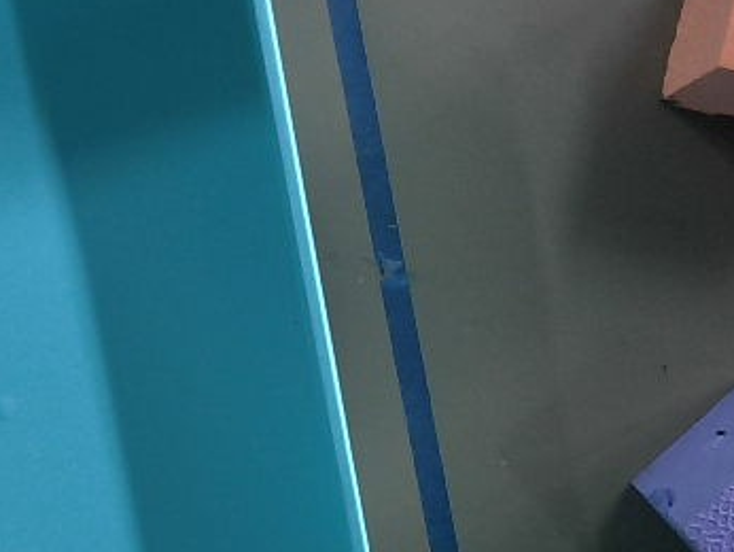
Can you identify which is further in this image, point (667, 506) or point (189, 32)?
point (189, 32)

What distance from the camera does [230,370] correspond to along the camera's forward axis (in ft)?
1.13

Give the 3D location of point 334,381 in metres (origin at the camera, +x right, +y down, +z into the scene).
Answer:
(-0.008, 0.026, 0.244)

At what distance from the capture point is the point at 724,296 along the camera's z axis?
13.68 inches

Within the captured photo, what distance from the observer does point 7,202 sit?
34.3cm

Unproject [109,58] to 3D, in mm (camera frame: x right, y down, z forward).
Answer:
(-88, -74, 343)

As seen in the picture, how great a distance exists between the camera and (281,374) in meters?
0.35

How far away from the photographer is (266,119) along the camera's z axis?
0.34 metres

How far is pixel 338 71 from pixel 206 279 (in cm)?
8.5

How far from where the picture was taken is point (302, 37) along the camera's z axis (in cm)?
34.4

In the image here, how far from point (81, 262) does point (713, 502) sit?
222 millimetres

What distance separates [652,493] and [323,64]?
7.24 inches

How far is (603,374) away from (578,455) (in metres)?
0.03

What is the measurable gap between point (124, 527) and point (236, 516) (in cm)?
4.0

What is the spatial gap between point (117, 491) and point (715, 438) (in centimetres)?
20.7

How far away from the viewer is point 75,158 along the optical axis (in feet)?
1.13

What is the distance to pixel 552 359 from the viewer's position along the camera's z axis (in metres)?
0.35

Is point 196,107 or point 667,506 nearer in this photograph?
point 667,506

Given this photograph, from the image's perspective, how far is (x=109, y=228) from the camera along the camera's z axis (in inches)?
13.54

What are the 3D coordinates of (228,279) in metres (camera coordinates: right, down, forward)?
(-0.048, 0.001, 0.345)
